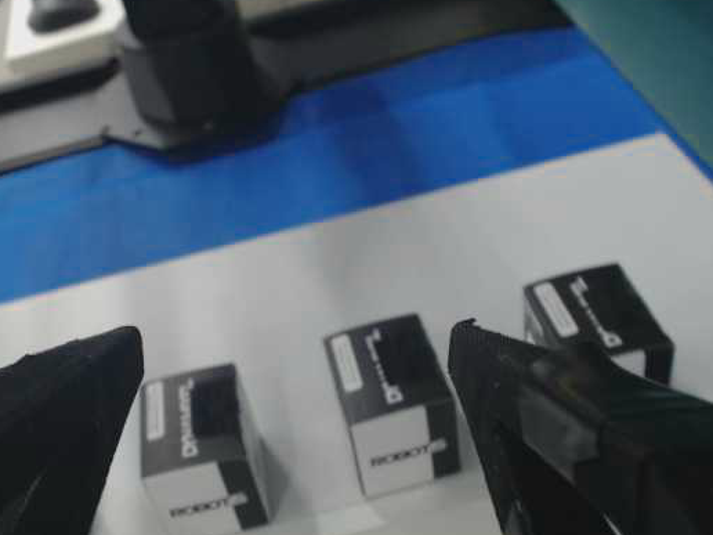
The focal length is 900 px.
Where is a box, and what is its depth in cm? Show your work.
Position in the image: (391, 386)
Edge pixels: (376, 322), (417, 483)
Span in the image = √((417 - 376)² + (483 - 322)²) = 166 px
True span ≈ 7.8 cm
Distance = focal length × true span / span in the image = 900 × 7.8 / 166 = 42.3 cm
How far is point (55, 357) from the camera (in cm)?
12.7
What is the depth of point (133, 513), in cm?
44.4
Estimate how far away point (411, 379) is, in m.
0.399
